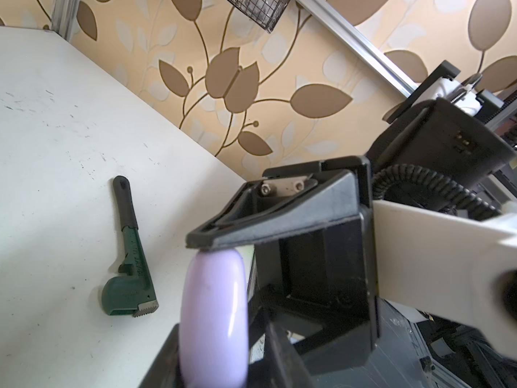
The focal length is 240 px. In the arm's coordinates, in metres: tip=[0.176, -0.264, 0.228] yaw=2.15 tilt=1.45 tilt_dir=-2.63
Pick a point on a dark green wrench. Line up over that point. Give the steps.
Dark green wrench: at (131, 253)
Where the gripper would land: below the image
Error right in the image ≈ -0.033 m
Error up in the image ≈ 0.184 m
Image right, in the arm's axes = (cos(yaw), sin(yaw)) = (cos(2.15), sin(2.15)) = (-0.547, 0.837)
Image up, in the arm's axes = (-sin(yaw), cos(yaw)) = (-0.837, -0.547)
Move = error right × image right + error up × image up = -0.033 × (-0.547, 0.837) + 0.184 × (-0.837, -0.547) = (-0.136, -0.128) m
New position = tip + move = (0.176, -0.264) + (-0.136, -0.128) = (0.040, -0.392) m
Distance to move = √((-0.136)² + (-0.128)²) = 0.187 m
Lined up before the move (within 0.02 m)? 0.187 ≥ 0.02, so no
